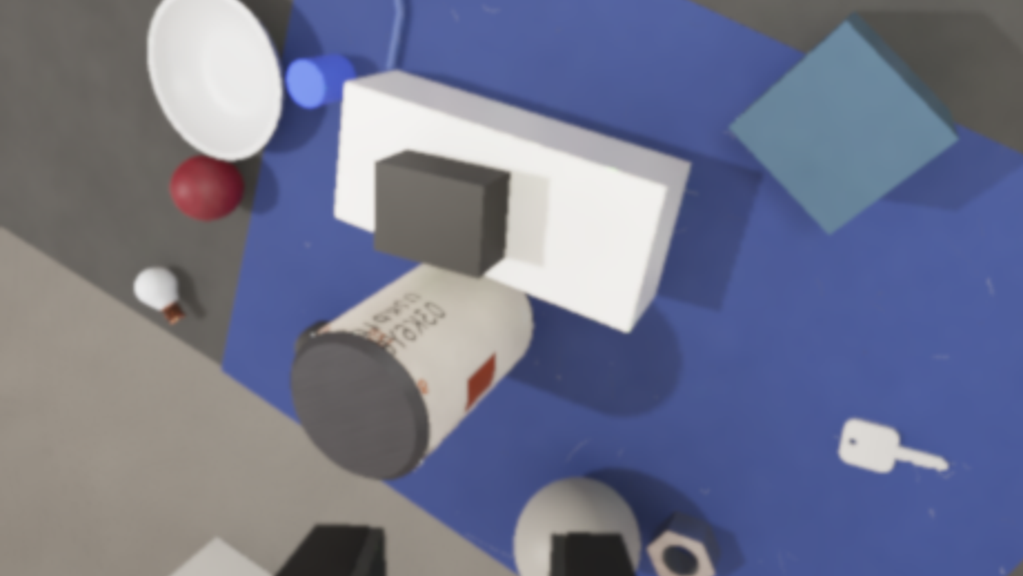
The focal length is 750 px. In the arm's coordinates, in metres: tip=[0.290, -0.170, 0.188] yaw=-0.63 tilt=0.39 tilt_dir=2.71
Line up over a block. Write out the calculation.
Block: pixel (846, 125)
Where the gripper would land: (770, 138)
Error right in the image ~ 0.032 m
Error up in the image ~ 0.020 m
Image right, in the arm's axes = (cos(yaw), sin(yaw)) = (cos(-0.63), sin(-0.63)) = (0.808, -0.589)
Image up, in the arm's axes = (-sin(yaw), cos(yaw)) = (0.589, 0.808)
Move = error right * image right + error up * image up = 0.032 * (0.808, -0.589) + 0.020 * (0.589, 0.808) = (0.038, -0.003) m
Target = tip + move = (0.290, -0.170) + (0.038, -0.003) = (0.328, -0.173) m
Distance to move = sqrt(0.038**2 + (-0.003)**2) = 0.038 m
Lined up before moving (within 0.02 m)? 0.038 >= 0.02, so no
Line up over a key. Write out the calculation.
Key: pixel (879, 448)
Where the gripper would land: (770, 138)
Error right in the image ~ 0.066 m
Error up in the image ~ -0.140 m
Image right, in the arm's axes = (cos(yaw), sin(yaw)) = (cos(-0.63), sin(-0.63)) = (0.808, -0.589)
Image up, in the arm's axes = (-sin(yaw), cos(yaw)) = (0.589, 0.808)
Move = error right * image right + error up * image up = 0.066 * (0.808, -0.589) + (-0.140) * (0.589, 0.808) = (-0.029, -0.152) m
Target = tip + move = (0.290, -0.170) + (-0.029, -0.152) = (0.261, -0.322) m
Distance to move = sqrt((-0.029)**2 + (-0.152)**2) = 0.155 m
Lined up before moving (within 0.02 m)? 0.155 >= 0.02, so no
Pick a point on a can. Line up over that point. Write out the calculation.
Can: pixel (405, 368)
Where the gripper would land: (770, 138)
Error right in the image ~ -0.123 m
Error up in the image ~ -0.090 m
Image right, in the arm's axes = (cos(yaw), sin(yaw)) = (cos(-0.63), sin(-0.63)) = (0.808, -0.589)
Image up, in the arm's axes = (-sin(yaw), cos(yaw)) = (0.589, 0.808)
Move = error right * image right + error up * image up = -0.123 * (0.808, -0.589) + (-0.090) * (0.589, 0.808) = (-0.152, 0.000) m
Target = tip + move = (0.290, -0.170) + (-0.152, 0.000) = (0.138, -0.170) m
Distance to move = sqrt((-0.152)**2 + 0.000**2) = 0.152 m
Lined up before moving (within 0.02 m)? 0.152 >= 0.02, so no
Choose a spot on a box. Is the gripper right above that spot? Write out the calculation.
Box: pixel (559, 192)
Where the gripper would land: (770, 138)
Error right in the image ~ -0.082 m
Error up in the image ~ -0.025 m
Image right, in the arm's axes = (cos(yaw), sin(yaw)) = (cos(-0.63), sin(-0.63)) = (0.808, -0.589)
Image up, in the arm's axes = (-sin(yaw), cos(yaw)) = (0.589, 0.808)
Move = error right * image right + error up * image up = -0.082 * (0.808, -0.589) + (-0.025) * (0.589, 0.808) = (-0.081, 0.028) m
Target = tip + move = (0.290, -0.170) + (-0.081, 0.028) = (0.209, -0.142) m
Distance to move = sqrt((-0.081)**2 + 0.028**2) = 0.086 m
Lined up (within 0.02 m)? 0.086 >= 0.02, so no
